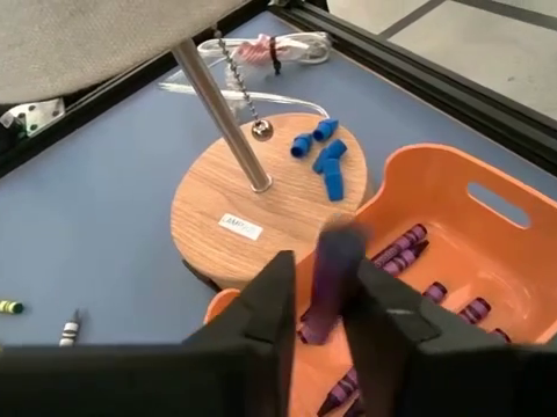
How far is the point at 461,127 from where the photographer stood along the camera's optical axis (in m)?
0.267

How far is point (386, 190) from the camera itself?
20.9 centimetres

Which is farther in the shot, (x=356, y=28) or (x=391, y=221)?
(x=356, y=28)

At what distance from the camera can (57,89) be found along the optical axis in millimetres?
107

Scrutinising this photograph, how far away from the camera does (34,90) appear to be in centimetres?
10.9

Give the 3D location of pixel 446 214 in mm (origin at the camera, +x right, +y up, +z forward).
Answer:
(95, -4, 214)

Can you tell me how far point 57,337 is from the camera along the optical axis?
0.917 ft

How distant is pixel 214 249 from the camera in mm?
235

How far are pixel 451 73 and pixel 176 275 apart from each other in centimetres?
25.2

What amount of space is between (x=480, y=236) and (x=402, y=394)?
163mm

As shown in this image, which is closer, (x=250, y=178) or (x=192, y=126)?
(x=250, y=178)

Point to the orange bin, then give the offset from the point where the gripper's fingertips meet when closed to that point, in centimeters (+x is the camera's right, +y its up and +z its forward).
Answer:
(514,250), offset (10.6, -0.3, 7.6)

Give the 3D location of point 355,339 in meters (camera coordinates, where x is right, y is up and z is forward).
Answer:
(0.018, -0.031, 0.089)

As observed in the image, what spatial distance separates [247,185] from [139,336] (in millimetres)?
126

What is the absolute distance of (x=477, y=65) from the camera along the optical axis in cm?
149.7

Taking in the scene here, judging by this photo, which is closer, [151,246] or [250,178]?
[250,178]

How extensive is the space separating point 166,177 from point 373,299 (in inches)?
11.92

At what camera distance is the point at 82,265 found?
1.036 ft

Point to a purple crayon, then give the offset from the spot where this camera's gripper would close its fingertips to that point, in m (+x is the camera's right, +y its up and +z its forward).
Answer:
(331, 278), offset (0.001, 0.001, -0.020)
